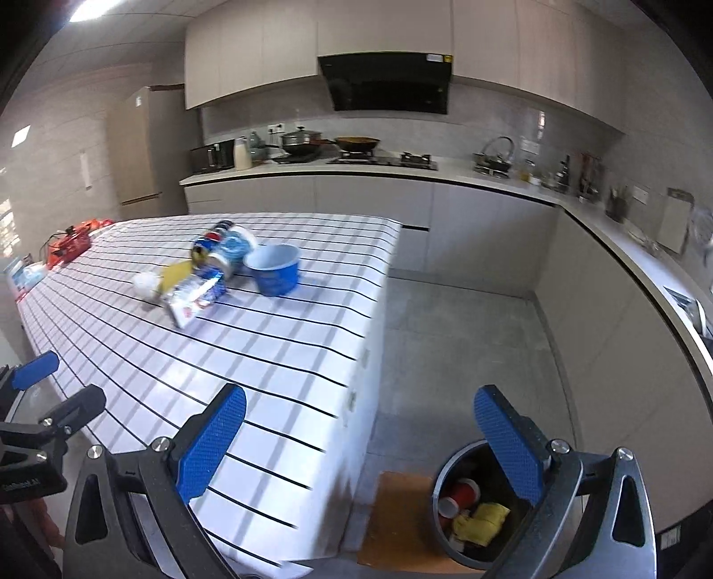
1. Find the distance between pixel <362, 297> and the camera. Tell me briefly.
Pixel <362, 297> is at a depth of 0.386 m.
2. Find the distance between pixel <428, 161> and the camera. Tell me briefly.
Pixel <428, 161> is at a depth of 1.599 m.
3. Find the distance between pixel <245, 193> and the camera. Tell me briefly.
Pixel <245, 193> is at a depth of 1.785 m.
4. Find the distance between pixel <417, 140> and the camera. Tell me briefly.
Pixel <417, 140> is at a depth of 1.747 m.
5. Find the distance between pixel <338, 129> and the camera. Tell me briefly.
Pixel <338, 129> is at a depth of 1.828 m.
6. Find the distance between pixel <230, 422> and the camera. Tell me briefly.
Pixel <230, 422> is at a depth of 0.091 m.
